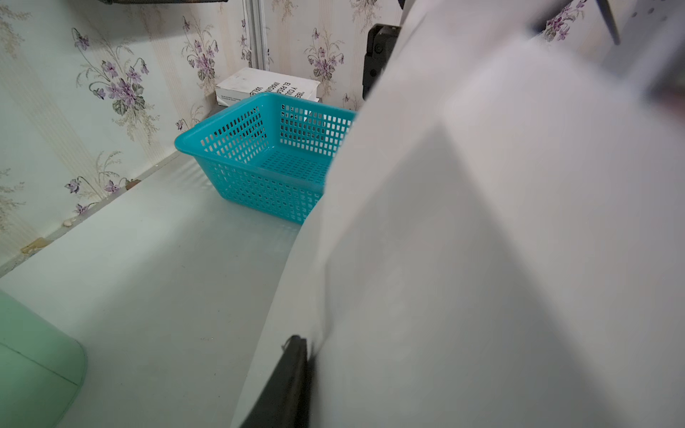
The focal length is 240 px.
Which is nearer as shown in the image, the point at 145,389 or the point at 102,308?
the point at 145,389

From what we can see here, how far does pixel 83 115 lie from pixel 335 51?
1.999 ft

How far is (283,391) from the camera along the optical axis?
2.61 inches

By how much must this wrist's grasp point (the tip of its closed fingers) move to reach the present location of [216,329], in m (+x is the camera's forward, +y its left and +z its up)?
(0.177, 0.138, -0.074)

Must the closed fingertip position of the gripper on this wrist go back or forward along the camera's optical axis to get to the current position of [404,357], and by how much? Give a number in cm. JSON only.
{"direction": "back", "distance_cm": 3.2}

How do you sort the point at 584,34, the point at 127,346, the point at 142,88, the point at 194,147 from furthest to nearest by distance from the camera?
the point at 584,34, the point at 142,88, the point at 194,147, the point at 127,346

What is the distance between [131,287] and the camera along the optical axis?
29.4 centimetres

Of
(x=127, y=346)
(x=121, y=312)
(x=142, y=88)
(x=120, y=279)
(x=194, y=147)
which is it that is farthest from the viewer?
(x=142, y=88)

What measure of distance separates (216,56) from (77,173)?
0.41 metres

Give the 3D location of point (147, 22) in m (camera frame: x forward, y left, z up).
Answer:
(0.439, 0.348, 0.323)

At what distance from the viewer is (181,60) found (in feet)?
1.71

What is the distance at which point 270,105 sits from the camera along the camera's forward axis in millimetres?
517

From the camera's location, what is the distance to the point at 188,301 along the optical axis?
0.29 metres

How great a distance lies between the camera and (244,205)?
407mm

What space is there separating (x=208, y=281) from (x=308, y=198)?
16.3 cm

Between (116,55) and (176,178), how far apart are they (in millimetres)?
205

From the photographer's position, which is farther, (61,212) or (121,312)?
(61,212)

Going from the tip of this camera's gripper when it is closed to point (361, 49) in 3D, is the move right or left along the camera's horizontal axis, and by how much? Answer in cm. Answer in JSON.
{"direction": "right", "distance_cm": 6.8}

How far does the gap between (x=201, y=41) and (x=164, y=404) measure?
658 mm

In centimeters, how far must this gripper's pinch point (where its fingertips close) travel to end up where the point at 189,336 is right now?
24.6

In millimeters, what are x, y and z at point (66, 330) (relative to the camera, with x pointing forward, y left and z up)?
(254, 287, -119)

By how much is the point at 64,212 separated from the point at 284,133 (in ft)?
1.26

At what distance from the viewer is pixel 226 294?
301mm

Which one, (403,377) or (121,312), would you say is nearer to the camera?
(403,377)

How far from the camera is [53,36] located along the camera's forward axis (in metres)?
0.33

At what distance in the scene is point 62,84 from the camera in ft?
1.13

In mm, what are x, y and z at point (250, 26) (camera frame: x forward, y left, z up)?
(707, 256, 508)
